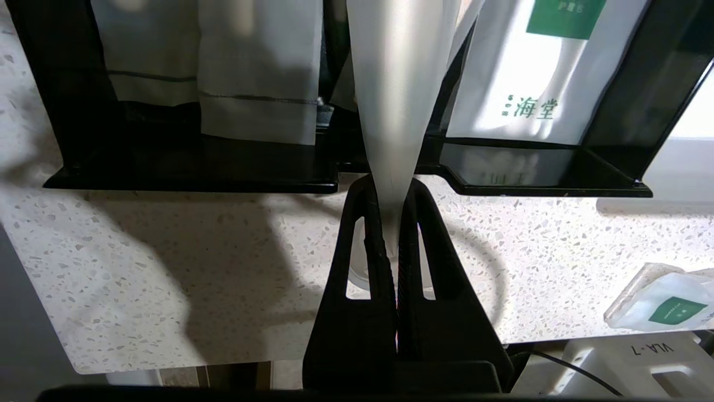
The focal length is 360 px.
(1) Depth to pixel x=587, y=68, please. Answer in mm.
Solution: 146 mm
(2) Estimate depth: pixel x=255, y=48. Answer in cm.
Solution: 12.2 cm
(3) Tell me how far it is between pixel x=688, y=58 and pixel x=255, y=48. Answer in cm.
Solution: 15.5 cm
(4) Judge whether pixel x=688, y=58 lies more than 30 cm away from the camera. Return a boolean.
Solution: False
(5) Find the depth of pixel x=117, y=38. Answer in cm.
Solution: 11.4 cm
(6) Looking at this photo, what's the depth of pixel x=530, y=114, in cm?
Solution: 15.2 cm
